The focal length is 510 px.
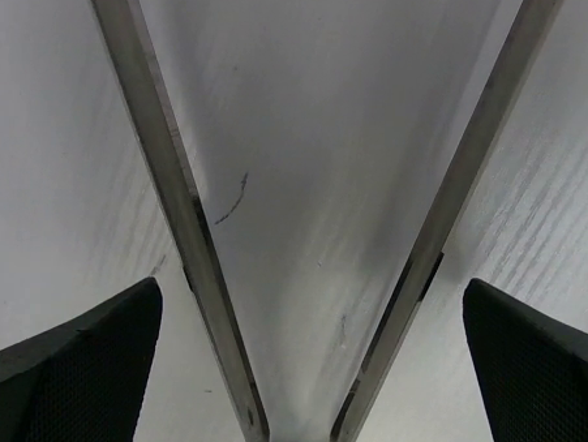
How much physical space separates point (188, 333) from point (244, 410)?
0.119ft

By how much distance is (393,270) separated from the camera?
0.506 ft

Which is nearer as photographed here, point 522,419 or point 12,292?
point 522,419

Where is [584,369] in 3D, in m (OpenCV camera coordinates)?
(0.049, 0.025, 0.082)

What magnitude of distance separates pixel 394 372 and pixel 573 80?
103mm

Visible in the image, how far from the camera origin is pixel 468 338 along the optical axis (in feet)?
0.491

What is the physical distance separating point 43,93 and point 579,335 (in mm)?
147

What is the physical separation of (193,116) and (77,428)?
83mm

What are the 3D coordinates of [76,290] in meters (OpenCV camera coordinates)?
(-0.070, 0.023, 0.169)

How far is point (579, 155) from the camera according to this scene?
135 mm

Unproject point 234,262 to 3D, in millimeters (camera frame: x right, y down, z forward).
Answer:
(-18, 13, 159)

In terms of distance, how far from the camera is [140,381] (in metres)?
0.134

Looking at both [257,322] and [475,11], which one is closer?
[475,11]

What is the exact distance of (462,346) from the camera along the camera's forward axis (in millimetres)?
162

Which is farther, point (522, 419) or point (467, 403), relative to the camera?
point (467, 403)

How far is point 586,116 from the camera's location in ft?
0.431

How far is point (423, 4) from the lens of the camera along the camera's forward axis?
0.414ft

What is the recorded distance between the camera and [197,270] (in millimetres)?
161

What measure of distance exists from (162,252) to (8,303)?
0.059 metres

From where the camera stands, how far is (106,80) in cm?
14.2

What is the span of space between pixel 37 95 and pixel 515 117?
13.1 cm

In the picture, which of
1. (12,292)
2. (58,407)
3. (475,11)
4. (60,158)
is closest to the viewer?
(58,407)

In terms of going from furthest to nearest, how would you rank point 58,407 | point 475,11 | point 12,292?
1. point 12,292
2. point 475,11
3. point 58,407
